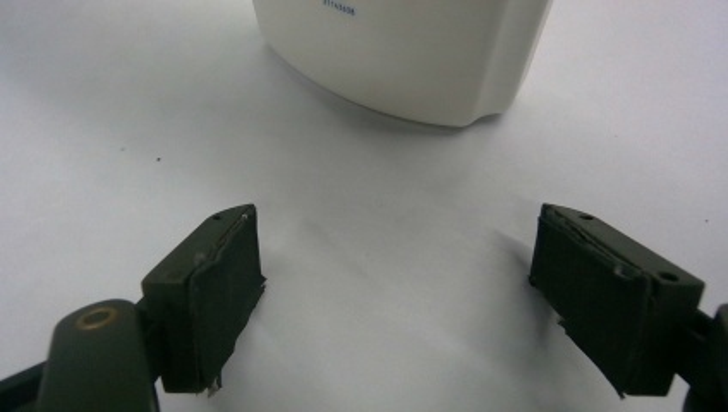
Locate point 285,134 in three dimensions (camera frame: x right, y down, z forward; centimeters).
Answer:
(-2.6, -2.4, 12.7)

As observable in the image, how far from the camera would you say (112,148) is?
12.5 centimetres

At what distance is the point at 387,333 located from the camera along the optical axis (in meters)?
0.097

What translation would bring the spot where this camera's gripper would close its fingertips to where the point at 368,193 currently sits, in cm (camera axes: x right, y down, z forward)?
(-0.7, -1.0, 0.4)

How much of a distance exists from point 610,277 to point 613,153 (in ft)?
0.246

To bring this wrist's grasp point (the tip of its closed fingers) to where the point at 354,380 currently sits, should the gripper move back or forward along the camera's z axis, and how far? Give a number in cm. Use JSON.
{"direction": "back", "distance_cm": 2.1}

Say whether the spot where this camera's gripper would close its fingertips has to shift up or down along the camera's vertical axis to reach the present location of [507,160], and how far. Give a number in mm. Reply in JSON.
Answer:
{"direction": "up", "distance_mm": 21}

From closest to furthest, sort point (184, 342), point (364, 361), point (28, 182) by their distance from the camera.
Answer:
1. point (184, 342)
2. point (364, 361)
3. point (28, 182)

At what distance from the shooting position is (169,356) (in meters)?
0.062

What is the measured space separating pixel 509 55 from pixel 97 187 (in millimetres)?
131

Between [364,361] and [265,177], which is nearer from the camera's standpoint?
[364,361]

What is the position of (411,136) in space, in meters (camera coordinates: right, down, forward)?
(0.016, -0.023, 0.126)

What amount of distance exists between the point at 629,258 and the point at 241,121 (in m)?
0.117

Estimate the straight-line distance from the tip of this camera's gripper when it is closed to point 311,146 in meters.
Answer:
0.039

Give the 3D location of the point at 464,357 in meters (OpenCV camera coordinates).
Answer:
(0.025, 0.038, 0.094)

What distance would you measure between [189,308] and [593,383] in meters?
0.094

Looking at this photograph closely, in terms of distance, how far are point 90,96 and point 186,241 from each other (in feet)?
0.334

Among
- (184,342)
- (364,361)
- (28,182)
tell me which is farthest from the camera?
(28,182)

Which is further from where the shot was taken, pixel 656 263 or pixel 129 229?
pixel 129 229

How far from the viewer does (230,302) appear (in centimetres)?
7.4

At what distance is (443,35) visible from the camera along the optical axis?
9.8 centimetres

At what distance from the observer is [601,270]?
2.67 inches

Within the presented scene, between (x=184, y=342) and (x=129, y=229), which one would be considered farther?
(x=129, y=229)

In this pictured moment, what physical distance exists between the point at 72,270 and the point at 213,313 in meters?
0.067

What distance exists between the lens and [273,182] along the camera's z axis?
11.8cm

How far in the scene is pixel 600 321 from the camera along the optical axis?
6.9cm

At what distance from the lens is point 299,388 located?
91 millimetres
